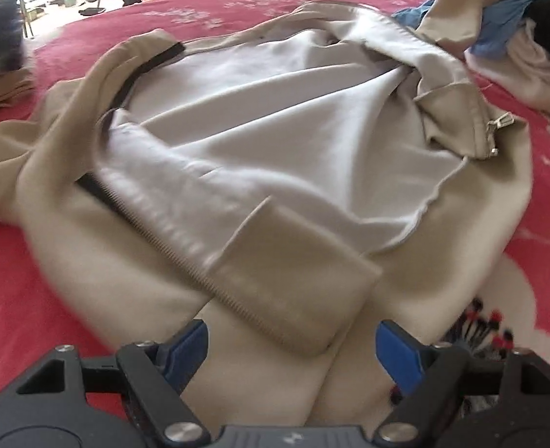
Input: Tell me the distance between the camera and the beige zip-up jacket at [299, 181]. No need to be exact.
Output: 12in
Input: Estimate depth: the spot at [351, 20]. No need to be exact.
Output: 21in
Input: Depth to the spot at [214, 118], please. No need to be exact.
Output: 14in
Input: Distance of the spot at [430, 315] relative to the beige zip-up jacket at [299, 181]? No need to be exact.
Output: 6in
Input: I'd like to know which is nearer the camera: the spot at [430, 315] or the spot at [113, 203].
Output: the spot at [430, 315]
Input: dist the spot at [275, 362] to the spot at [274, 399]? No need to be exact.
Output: 1in
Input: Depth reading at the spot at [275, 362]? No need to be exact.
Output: 8in
